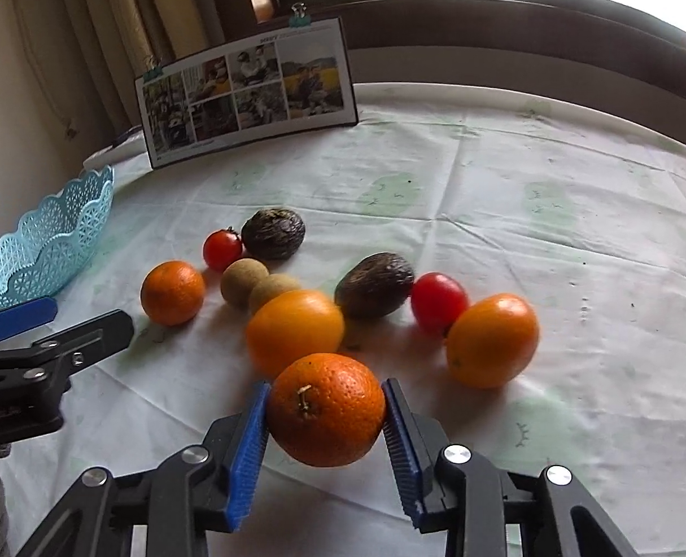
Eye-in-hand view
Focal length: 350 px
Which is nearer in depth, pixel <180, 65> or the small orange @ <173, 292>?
I'd say the small orange @ <173, 292>.
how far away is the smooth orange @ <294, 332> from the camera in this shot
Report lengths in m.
About 0.14 m.
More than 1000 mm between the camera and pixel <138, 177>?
no
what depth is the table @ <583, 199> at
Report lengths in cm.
Around 22 cm.
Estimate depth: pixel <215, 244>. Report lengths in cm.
Estimated at 21 cm.
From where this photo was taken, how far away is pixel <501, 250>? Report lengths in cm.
It's roughly 19 cm from the lens.
